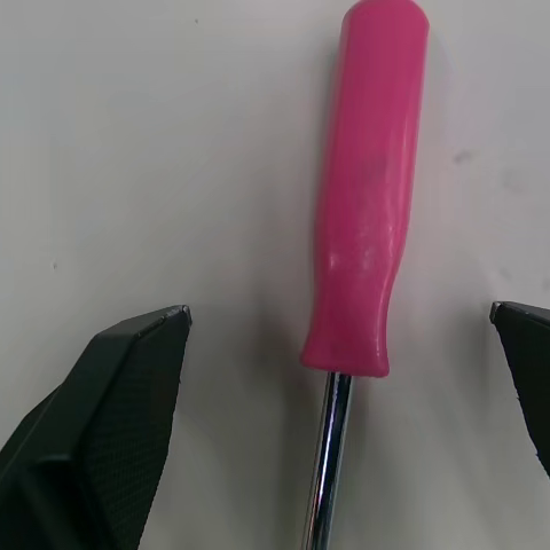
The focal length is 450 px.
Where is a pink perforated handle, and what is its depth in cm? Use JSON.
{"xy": [362, 214], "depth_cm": 9.6}
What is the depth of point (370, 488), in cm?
9.9
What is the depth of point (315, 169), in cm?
10.9
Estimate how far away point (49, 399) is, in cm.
6.5
